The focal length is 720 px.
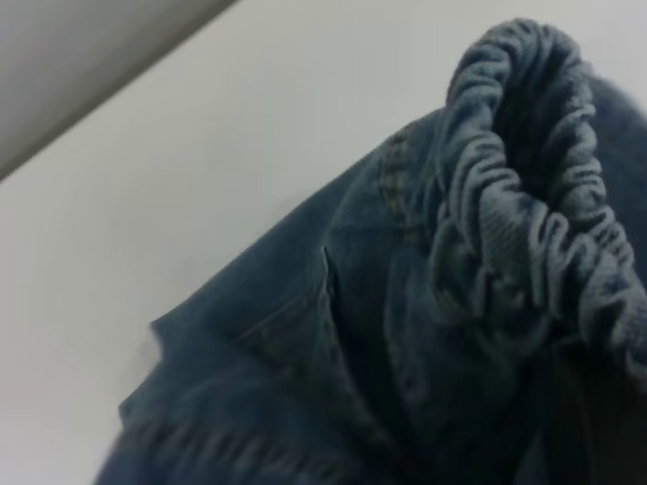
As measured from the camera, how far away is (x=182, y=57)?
0.42 meters

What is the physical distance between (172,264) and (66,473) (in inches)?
4.33

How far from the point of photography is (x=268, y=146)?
1.293 ft

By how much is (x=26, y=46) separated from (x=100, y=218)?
134 millimetres

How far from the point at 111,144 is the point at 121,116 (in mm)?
18

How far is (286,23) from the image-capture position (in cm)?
41.9

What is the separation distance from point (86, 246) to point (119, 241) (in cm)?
1.7

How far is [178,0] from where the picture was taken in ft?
1.57

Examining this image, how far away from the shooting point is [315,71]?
16.01 inches

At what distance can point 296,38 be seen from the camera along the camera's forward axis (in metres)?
0.41

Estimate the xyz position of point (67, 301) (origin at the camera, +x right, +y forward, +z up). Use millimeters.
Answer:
(-130, 376, -30)

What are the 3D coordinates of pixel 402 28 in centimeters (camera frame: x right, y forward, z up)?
(4.5, 40.9, 12.1)

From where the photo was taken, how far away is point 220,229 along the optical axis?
1.250ft

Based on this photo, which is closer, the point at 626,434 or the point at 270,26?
the point at 626,434

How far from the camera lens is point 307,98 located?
0.40 meters

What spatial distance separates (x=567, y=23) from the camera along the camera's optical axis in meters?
0.40

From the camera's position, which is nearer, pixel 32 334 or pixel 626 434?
pixel 626 434

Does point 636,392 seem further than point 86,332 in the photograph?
No

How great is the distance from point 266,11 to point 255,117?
0.07 meters

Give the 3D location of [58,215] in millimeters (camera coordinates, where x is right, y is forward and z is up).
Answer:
(-141, 394, 15)

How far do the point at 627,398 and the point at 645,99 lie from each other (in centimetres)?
31.8
